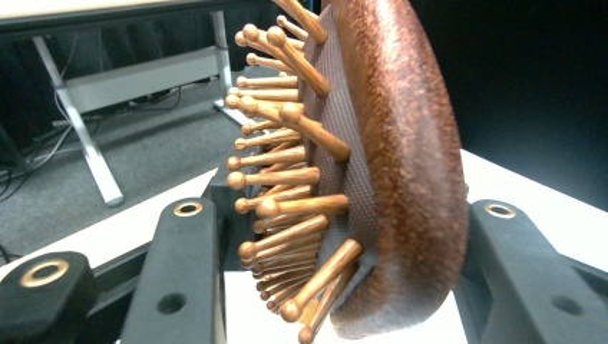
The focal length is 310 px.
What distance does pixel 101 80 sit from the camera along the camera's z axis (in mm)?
1389

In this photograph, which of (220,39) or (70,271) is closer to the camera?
(70,271)

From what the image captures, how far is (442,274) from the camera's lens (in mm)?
61

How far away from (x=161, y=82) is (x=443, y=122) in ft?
5.754

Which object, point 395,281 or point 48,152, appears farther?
point 48,152

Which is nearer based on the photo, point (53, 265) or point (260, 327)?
point (53, 265)

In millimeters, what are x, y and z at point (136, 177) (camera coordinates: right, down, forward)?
(-785, 22, 1457)

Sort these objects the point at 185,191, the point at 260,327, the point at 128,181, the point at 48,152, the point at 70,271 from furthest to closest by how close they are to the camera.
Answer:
the point at 48,152
the point at 128,181
the point at 185,191
the point at 260,327
the point at 70,271

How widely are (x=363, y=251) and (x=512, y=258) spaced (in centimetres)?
3.0

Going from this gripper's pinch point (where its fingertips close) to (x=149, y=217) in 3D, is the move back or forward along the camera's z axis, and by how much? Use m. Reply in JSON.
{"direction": "forward", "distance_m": 0.273}

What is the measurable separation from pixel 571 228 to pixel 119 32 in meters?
2.008

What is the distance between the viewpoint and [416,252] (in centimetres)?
6.0

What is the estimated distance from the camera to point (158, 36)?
5.897 feet

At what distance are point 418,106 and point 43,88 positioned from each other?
2.001 metres

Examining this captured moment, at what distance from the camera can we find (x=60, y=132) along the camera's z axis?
5.540 feet

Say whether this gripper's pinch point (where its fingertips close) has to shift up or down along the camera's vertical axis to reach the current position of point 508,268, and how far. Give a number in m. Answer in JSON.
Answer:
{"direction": "down", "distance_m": 0.017}

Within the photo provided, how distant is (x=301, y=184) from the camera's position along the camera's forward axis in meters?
0.089

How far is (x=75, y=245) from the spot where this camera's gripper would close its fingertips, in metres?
0.364

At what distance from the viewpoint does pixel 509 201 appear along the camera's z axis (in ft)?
1.319

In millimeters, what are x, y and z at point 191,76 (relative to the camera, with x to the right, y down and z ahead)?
(-606, -515, 1670)

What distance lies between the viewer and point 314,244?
91mm

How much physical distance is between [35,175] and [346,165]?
1.875 meters

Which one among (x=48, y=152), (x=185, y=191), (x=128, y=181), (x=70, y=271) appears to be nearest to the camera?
(x=70, y=271)

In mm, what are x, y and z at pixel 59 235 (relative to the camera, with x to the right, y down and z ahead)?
(-942, 245, 1189)

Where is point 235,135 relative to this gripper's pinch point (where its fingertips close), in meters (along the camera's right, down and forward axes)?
(-0.393, -0.210, 1.645)

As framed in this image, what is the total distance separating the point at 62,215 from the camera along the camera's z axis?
1.267 m
